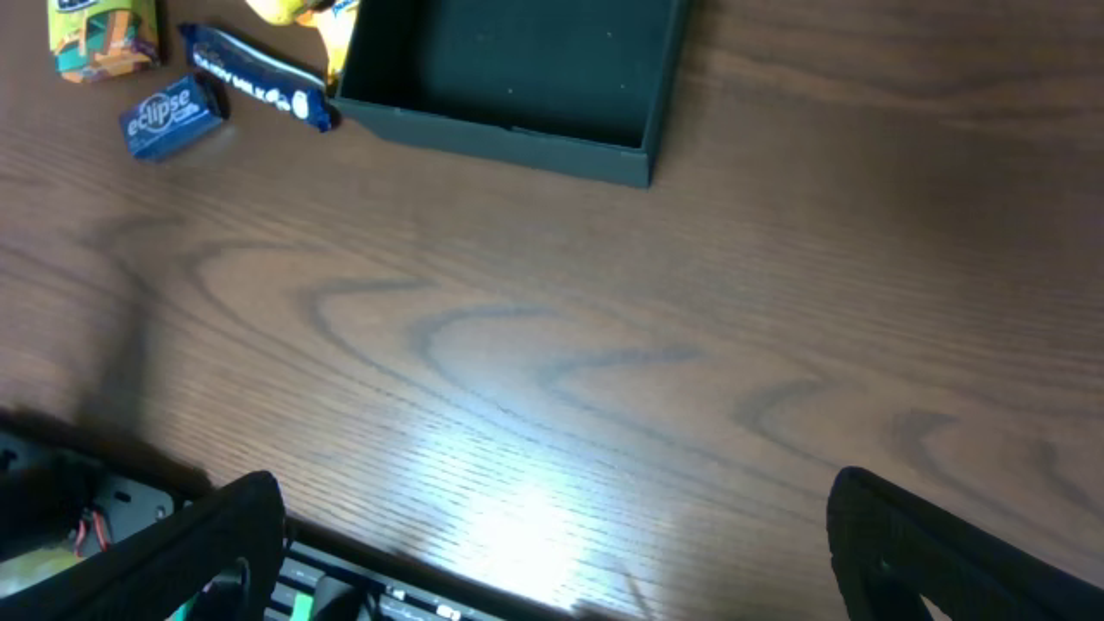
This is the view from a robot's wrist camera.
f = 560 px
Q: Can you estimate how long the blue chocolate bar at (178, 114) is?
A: 8.1 centimetres.
